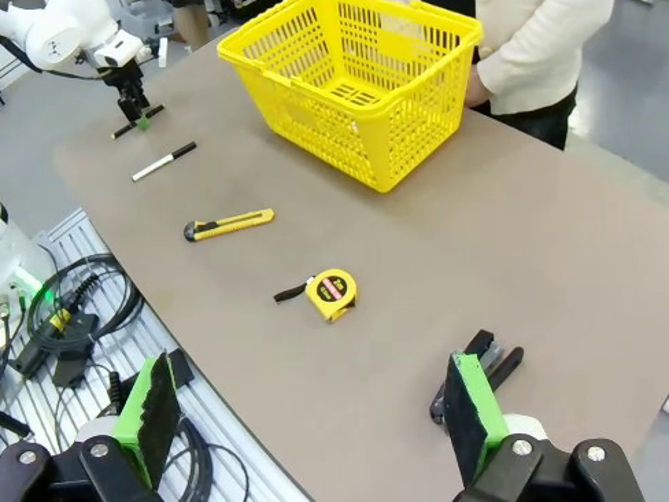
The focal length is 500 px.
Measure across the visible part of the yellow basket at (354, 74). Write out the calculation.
Actual span: about 39.5 cm
Edge pixels: (223, 41), (461, 116)
Span in the image = sqrt((461 - 223)^2 + (116 - 41)^2) = 250 px
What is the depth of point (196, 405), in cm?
72.4
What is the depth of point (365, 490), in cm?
45.9
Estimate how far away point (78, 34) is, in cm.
79.5
